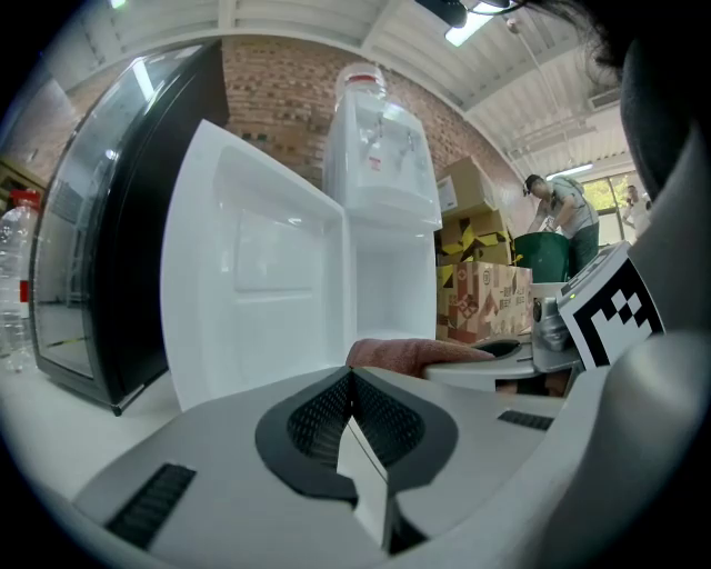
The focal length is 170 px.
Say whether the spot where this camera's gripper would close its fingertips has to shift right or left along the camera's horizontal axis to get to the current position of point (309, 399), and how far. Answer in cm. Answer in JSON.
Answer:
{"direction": "left", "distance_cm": 2.9}

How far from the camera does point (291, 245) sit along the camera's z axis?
254 millimetres

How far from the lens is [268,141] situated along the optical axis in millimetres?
598

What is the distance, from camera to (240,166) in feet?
0.49

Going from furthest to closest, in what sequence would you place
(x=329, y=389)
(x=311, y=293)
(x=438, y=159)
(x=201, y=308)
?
1. (x=438, y=159)
2. (x=311, y=293)
3. (x=201, y=308)
4. (x=329, y=389)

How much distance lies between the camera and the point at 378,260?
0.60m

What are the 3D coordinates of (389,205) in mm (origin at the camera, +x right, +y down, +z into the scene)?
(78, -183, 366)

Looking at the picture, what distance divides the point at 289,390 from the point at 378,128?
0.61 m

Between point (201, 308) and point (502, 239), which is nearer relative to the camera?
point (201, 308)

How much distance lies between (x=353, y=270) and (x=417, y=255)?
25.0 cm

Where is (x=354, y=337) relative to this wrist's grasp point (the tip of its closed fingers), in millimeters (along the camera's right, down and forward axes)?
(-10, 69, 260)

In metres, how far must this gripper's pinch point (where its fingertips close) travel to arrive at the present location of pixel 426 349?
0.07

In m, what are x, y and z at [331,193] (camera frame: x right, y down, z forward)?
(-0.069, -0.256, 0.443)

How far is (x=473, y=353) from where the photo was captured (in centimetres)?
12.1

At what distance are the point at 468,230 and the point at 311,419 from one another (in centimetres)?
89.3

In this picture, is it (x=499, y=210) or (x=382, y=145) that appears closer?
(x=382, y=145)

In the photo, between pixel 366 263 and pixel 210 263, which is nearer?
pixel 210 263

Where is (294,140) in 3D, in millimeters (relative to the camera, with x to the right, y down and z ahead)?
(-299, -705, 652)

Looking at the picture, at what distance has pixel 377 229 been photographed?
1.358 feet

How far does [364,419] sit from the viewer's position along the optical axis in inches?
3.43

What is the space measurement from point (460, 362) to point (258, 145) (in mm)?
1004

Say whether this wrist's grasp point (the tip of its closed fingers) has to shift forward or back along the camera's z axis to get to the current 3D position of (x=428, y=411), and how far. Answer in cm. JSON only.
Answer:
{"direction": "back", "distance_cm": 5.5}

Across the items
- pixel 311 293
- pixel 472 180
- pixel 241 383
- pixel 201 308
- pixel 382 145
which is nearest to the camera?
pixel 201 308

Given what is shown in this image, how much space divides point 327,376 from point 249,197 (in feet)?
0.75

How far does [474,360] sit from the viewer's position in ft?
0.37

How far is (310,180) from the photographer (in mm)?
687

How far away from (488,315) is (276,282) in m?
0.67
